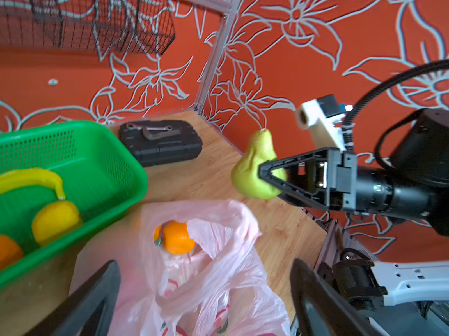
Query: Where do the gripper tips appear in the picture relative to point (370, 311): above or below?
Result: above
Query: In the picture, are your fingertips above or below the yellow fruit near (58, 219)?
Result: below
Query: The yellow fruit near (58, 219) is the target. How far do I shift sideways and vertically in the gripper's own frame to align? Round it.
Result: left 25 cm, then down 14 cm
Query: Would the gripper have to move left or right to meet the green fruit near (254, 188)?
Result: right
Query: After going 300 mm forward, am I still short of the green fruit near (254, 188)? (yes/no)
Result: no
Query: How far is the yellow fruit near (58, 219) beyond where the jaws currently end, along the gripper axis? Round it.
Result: 19 cm
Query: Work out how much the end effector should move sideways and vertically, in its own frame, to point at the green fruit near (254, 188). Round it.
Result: right 7 cm, then down 5 cm
